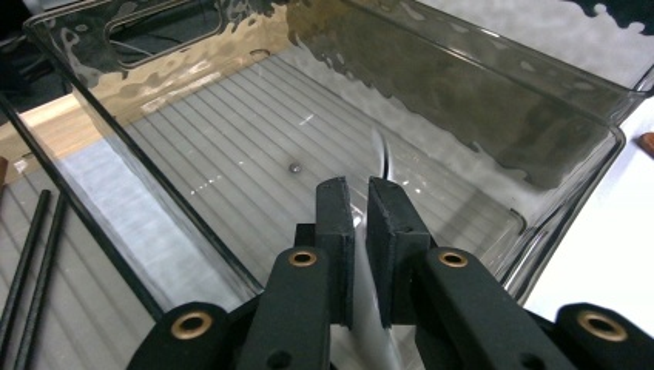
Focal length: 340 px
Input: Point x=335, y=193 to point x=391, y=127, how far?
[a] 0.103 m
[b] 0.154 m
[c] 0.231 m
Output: b
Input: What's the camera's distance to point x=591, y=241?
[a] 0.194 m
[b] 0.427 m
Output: a
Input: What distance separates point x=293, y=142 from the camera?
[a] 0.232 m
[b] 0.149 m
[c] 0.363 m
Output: a
